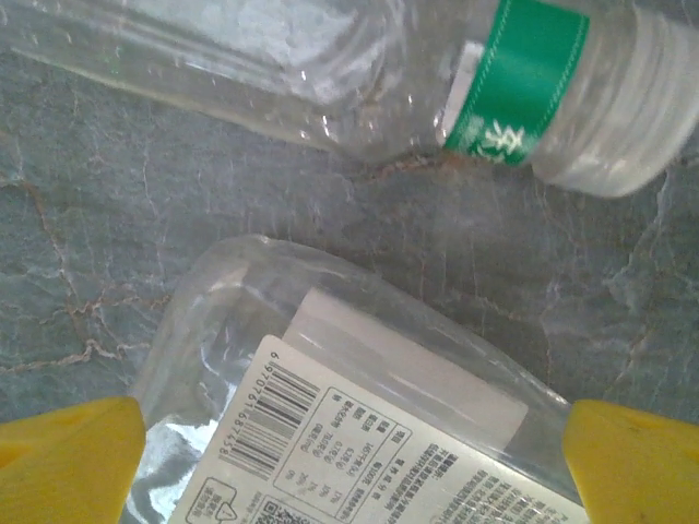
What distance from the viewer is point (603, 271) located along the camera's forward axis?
137mm

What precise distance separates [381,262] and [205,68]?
0.08m

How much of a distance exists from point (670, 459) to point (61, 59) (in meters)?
0.14

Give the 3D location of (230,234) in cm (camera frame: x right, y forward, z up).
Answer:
(-4.2, 14.6, 0.8)

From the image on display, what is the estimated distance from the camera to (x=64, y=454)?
2.75 inches

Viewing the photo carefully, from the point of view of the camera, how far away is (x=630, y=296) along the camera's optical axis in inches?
5.42

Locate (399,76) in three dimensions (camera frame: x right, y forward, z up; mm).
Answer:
(9, 87, 37)

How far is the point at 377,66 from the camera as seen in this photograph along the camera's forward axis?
86mm

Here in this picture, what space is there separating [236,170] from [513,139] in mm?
89

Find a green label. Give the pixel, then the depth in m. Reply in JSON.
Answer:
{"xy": [513, 87], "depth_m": 0.087}

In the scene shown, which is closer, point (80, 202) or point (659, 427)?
point (659, 427)

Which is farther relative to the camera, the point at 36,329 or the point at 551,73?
the point at 36,329

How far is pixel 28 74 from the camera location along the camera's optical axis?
0.14 m

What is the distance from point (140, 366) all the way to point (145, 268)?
0.04 meters

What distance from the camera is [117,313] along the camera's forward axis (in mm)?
156

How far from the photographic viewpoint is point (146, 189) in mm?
147

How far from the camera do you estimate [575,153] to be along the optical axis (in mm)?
93

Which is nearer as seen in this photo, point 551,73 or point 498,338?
point 551,73

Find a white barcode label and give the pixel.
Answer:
(362,448)
